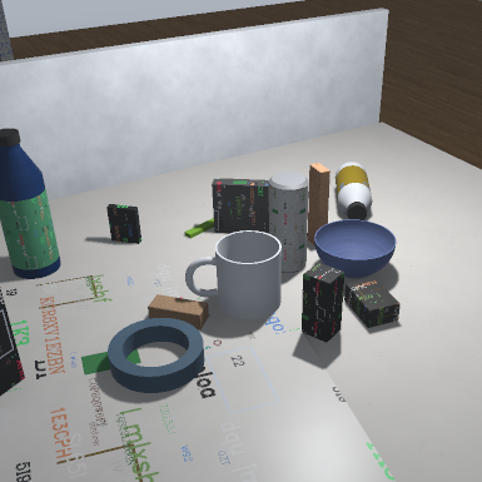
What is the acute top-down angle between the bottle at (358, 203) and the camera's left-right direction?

86 deg.

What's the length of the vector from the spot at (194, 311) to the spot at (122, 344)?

10 centimetres.

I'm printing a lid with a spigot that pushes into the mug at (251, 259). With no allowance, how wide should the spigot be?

8 centimetres.

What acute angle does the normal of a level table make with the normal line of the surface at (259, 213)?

90 deg.

